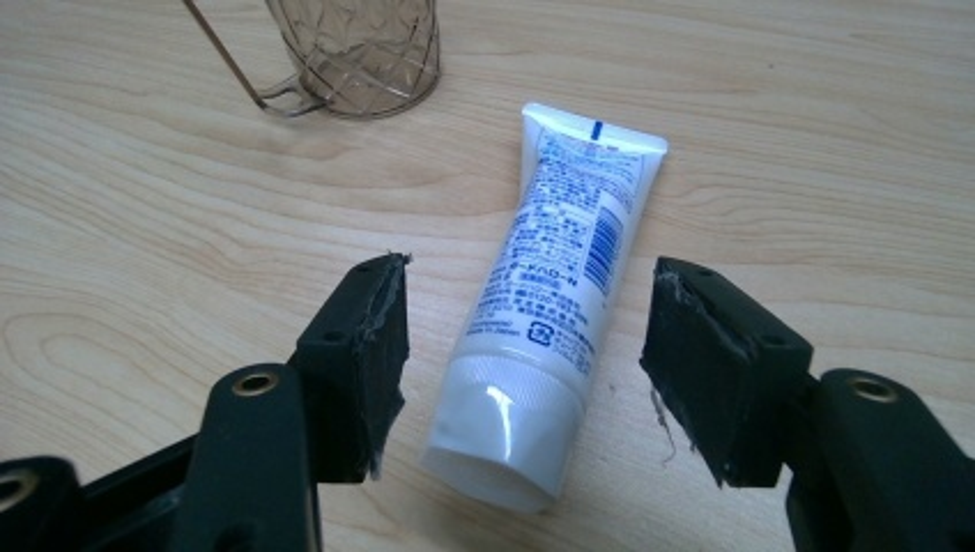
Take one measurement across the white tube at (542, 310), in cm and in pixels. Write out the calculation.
True span ≈ 3.6 cm
Edges: (480, 292), (604, 329)
Span in the image = √((604 - 480)² + (329 - 292)²) = 129 px
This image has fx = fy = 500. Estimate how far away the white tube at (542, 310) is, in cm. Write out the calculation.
Distance from the camera = focal length × true span / span in the image = 500 × 3.6 / 129 = 14.0 cm
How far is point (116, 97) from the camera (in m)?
0.269
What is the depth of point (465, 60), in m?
0.264
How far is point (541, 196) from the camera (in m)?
0.159
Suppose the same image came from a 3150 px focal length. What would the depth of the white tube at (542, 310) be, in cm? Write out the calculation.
Distance from the camera = focal length × true span / span in the image = 3150 × 3.6 / 129 = 87.9 cm
